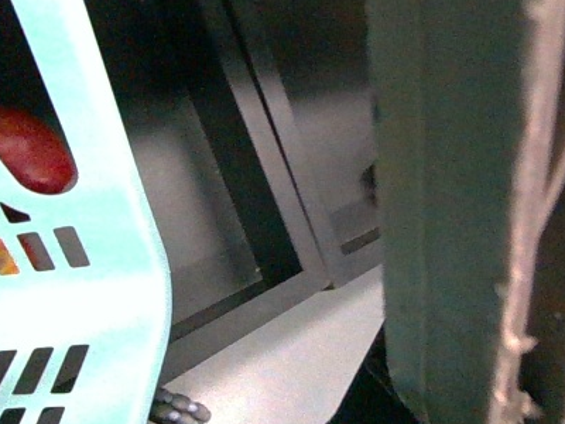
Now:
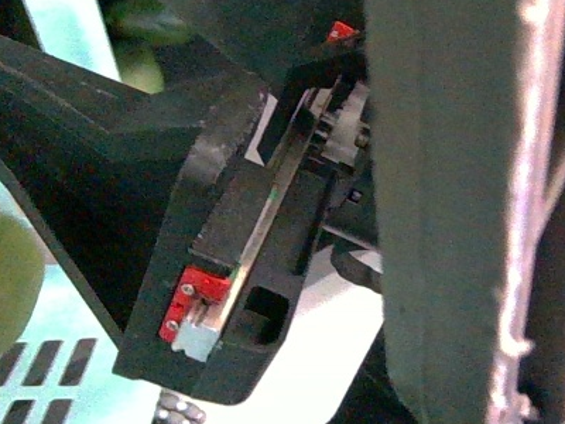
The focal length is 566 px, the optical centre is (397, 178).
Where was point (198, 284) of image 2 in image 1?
moved
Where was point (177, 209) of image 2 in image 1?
moved
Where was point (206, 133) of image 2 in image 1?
moved
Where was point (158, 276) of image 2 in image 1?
moved
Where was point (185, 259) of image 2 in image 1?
moved
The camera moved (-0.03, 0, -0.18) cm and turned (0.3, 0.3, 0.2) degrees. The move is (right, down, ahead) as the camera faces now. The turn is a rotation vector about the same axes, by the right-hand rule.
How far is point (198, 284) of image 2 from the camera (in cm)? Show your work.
Match in image 1: it moved, so can't triangulate
Estimated depth ≈ 9.6 cm
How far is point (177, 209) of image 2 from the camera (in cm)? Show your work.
Match in image 1: it moved, so can't triangulate
Estimated depth ≈ 9.2 cm
